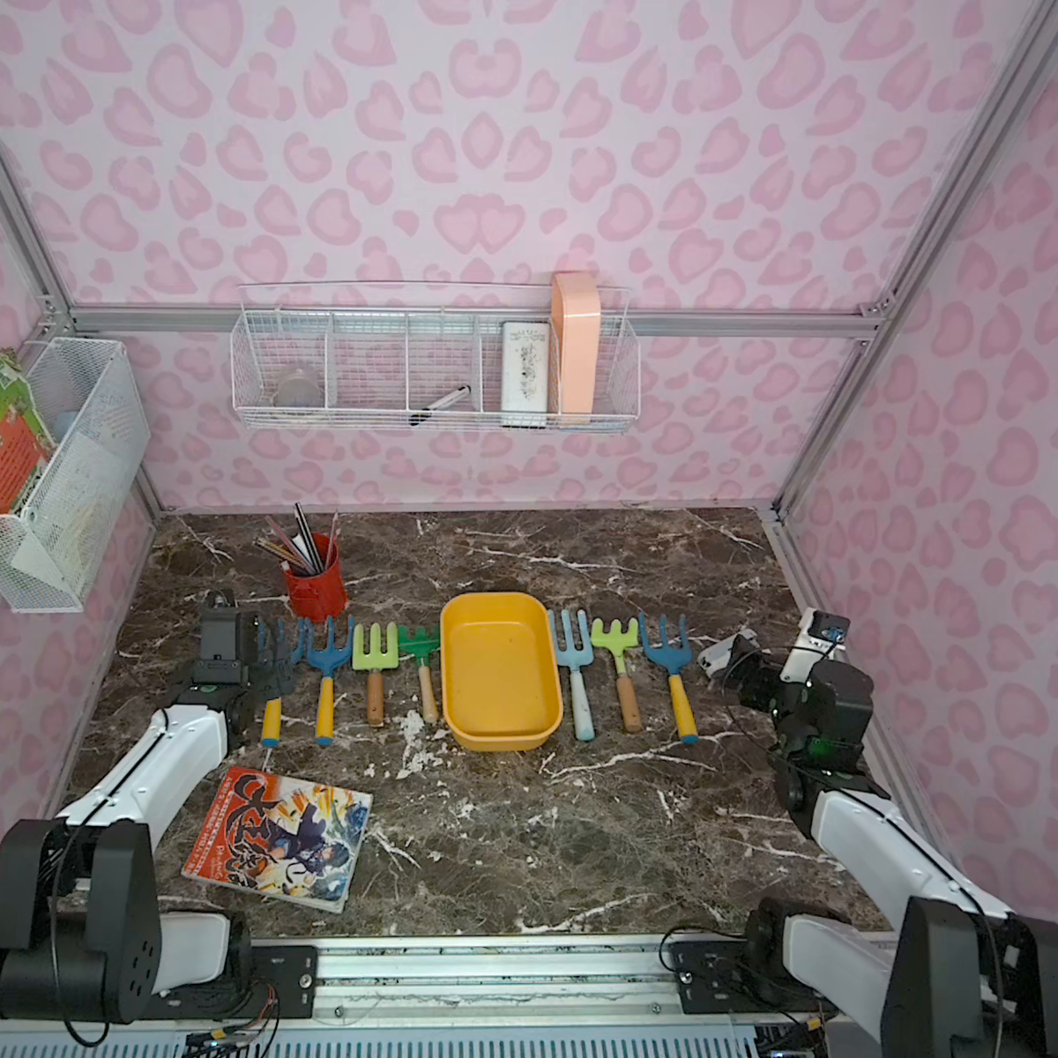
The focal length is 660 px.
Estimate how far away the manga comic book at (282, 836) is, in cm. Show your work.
Endpoints: (205, 818), (360, 854)
True size ≈ 21.0 cm
Apparent size = √((360 - 205)² + (854 - 818)²) = 159 px
Distance = focal length × true size / apparent size = 660 × 21.0 / 159 = 87.2 cm
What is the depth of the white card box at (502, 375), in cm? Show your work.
Endpoints: (501, 427), (502, 323)
True size ≈ 15.0 cm
Apparent size = √((502 - 501)² + (427 - 323)²) = 104 px
Distance = focal length × true size / apparent size = 660 × 15.0 / 104 = 95.2 cm
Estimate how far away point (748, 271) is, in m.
0.943
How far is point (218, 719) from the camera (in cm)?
61.3
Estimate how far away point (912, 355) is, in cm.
95.3
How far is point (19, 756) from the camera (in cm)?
89.1
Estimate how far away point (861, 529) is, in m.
1.085
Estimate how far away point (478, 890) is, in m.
0.814
